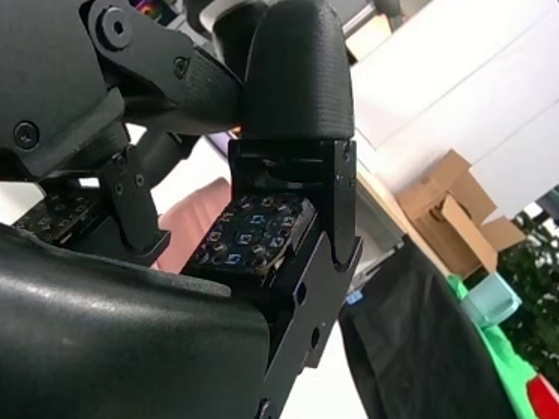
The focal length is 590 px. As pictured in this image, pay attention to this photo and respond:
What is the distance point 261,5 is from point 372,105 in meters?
2.043

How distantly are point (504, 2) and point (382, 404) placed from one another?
1772 mm

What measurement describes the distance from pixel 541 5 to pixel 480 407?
72.25 inches

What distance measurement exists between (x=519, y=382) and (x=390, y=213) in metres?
1.201

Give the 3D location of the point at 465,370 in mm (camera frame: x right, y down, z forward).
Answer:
(308, 266, 990)

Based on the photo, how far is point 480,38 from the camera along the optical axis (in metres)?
2.258

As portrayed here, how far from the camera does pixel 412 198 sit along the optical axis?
232.8 cm

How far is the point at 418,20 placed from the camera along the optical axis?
221.1cm

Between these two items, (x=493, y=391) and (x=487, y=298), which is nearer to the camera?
(x=493, y=391)

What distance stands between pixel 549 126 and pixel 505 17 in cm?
50.9

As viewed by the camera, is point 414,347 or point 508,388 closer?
point 508,388

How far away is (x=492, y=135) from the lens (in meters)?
2.418

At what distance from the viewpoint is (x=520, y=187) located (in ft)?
8.280

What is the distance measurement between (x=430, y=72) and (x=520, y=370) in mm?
1499

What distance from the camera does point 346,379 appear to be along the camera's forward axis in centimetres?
64.6

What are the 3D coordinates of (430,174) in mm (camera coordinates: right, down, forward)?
(609, -144, 2377)

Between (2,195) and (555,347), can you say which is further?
(555,347)

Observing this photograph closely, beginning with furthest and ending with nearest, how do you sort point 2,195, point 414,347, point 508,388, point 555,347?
point 555,347
point 414,347
point 508,388
point 2,195

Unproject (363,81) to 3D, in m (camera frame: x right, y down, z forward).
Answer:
(0.326, -0.499, 2.278)

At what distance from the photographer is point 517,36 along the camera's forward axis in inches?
89.33

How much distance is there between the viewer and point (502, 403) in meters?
0.922

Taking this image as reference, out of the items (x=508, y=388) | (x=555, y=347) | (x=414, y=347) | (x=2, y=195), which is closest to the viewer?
(x=2, y=195)

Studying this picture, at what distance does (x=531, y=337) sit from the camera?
3866 millimetres
